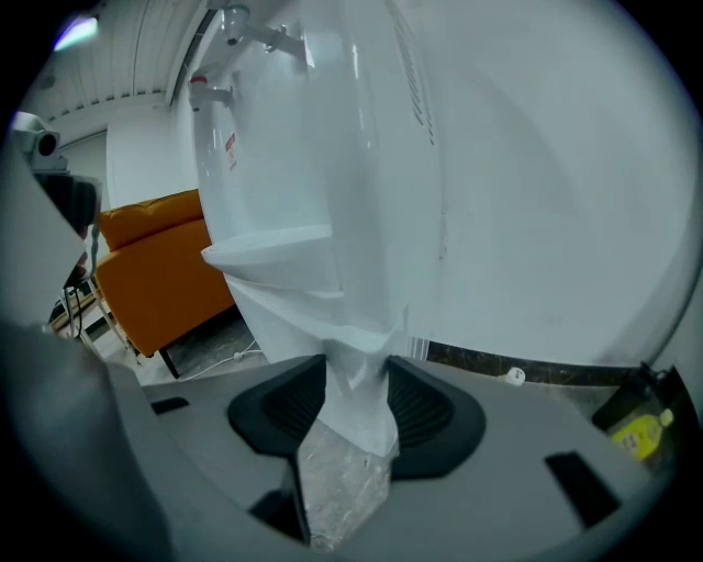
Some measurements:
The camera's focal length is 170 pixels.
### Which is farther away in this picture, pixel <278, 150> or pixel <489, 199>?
pixel <489, 199>

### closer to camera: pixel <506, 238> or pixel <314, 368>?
pixel <314, 368>

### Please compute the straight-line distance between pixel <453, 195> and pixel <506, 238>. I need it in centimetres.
~13.0 centimetres

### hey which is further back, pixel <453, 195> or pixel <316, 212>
pixel <453, 195>

